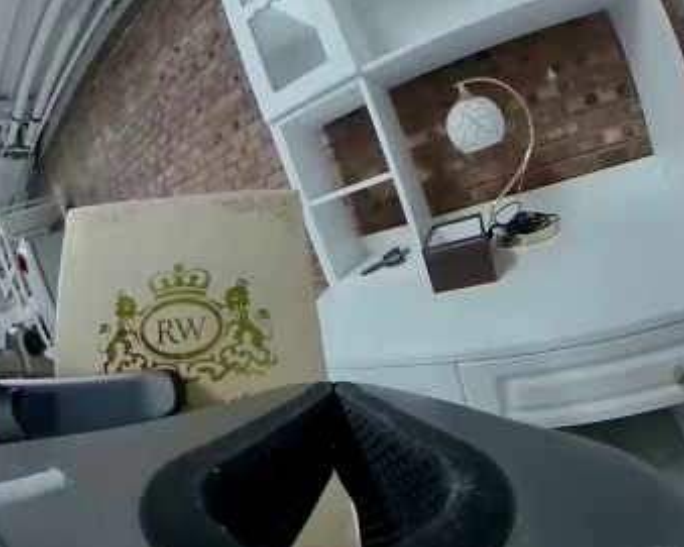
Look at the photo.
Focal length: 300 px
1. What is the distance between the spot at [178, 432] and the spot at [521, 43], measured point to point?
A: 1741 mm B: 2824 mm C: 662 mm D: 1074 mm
D
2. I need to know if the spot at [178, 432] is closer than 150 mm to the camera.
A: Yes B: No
A
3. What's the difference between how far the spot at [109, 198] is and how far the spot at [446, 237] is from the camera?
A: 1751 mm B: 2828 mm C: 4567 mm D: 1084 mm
D
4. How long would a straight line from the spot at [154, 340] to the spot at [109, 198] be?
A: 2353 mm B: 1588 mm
A
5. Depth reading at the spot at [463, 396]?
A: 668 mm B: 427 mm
B
